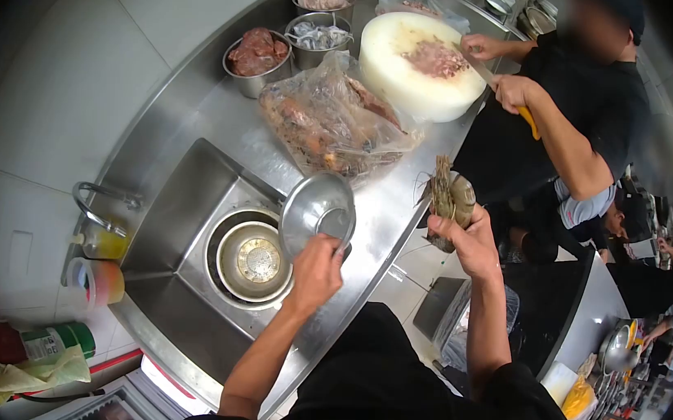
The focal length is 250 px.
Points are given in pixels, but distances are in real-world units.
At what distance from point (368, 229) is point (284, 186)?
0.22 meters

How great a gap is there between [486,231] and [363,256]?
32.8 cm

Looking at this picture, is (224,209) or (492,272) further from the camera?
(224,209)

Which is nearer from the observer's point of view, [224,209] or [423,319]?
[224,209]

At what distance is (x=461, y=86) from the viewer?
0.52 meters

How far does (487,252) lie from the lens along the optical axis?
0.25 metres

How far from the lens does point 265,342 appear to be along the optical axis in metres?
0.34

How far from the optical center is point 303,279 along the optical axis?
0.36 metres

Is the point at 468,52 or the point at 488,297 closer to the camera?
the point at 488,297

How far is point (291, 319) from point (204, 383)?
1.279 ft

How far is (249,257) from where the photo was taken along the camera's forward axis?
0.85 m

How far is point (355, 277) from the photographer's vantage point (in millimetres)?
545

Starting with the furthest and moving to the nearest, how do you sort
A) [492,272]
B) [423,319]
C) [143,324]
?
[423,319] > [143,324] > [492,272]

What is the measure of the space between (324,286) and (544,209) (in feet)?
3.76

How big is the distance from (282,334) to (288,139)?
35.5 cm

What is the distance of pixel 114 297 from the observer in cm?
44.8

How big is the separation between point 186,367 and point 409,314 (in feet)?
3.63

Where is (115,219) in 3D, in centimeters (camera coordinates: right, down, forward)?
(-55.4, 1.8, 44.4)

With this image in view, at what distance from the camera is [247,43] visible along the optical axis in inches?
19.28

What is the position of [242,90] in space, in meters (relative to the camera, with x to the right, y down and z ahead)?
(-0.251, -0.327, 0.590)

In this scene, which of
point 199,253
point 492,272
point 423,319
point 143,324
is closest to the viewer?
point 492,272

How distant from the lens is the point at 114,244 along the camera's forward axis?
1.502 ft

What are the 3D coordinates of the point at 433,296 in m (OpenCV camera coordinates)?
(0.501, 0.441, 1.167)
